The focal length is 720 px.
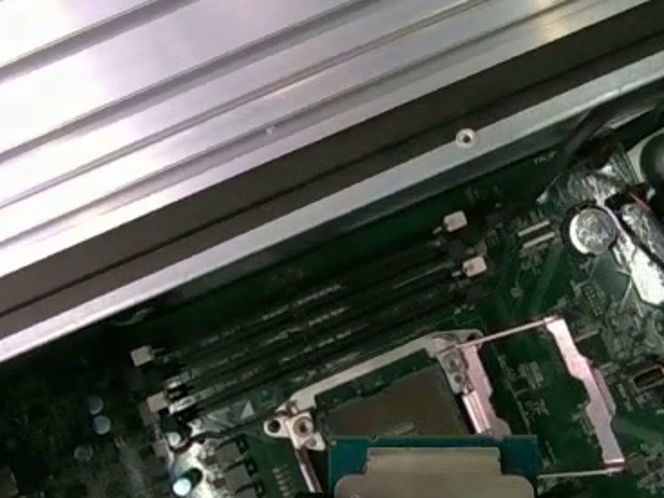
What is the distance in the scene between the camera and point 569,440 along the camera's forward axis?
0.30 meters

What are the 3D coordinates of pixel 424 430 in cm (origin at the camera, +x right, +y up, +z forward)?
(4.0, -7.8, 30.8)

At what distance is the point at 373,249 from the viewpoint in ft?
1.03

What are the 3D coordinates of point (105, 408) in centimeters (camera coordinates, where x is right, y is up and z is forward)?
(-9.8, -6.9, 32.6)

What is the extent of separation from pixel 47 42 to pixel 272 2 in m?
0.11

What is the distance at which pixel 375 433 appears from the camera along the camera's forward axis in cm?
31.0

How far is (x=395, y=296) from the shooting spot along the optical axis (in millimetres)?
312

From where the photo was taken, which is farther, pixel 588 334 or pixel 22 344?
pixel 588 334

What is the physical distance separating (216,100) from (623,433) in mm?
241

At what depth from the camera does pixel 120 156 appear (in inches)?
13.93

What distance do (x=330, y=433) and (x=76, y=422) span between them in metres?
0.11

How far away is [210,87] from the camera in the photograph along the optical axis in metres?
0.35

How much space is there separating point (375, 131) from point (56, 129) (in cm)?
23.7

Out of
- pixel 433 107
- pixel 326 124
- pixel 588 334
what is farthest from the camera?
pixel 326 124

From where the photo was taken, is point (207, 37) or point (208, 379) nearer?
point (208, 379)

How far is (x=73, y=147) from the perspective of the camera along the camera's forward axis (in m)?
0.36

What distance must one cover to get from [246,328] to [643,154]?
0.20 m

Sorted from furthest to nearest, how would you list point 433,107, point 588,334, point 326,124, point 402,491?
point 326,124
point 588,334
point 433,107
point 402,491

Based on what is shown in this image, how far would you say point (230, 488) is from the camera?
0.31 m

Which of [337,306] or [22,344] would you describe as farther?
[337,306]

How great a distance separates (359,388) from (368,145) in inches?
6.58

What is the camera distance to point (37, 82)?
1.179 ft

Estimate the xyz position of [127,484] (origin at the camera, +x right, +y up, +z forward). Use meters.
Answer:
(-0.088, -0.102, 0.324)
